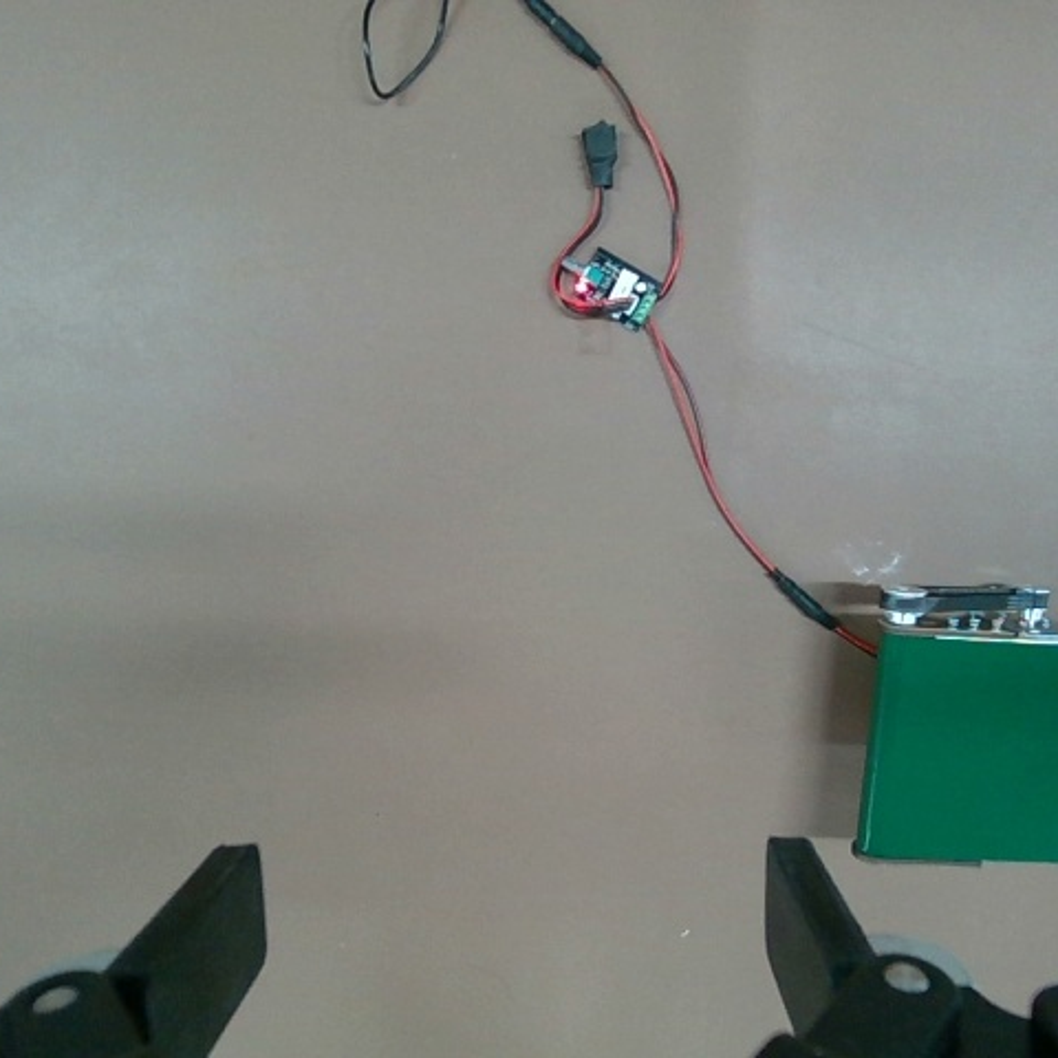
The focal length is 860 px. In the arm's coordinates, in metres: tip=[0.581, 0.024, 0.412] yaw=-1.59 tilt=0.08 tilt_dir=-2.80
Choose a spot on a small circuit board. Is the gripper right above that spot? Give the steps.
Small circuit board: at (607, 281)
Spot straight below the gripper: (540, 529)
Gap right in the picture ≈ 0.047 m
Gap up in the picture ≈ 0.162 m
Picture right, in the arm's axes = (cos(yaw), sin(yaw)) = (cos(-1.59), sin(-1.59)) = (-0.019, -1.000)
Picture up, in the arm's axes = (-sin(yaw), cos(yaw)) = (1.000, -0.019)
Move = gap right × picture right + gap up × picture up = 0.047 × (-0.019, -1.000) + 0.162 × (1.000, -0.019) = (0.161, -0.050) m
New position = tip + move = (0.581, 0.024) + (0.161, -0.050) = (0.742, -0.026) m
Distance to move = √(0.161² + (-0.050)²) = 0.169 m
Lined up (within 0.02 m)? 0.169 ≥ 0.02, so no
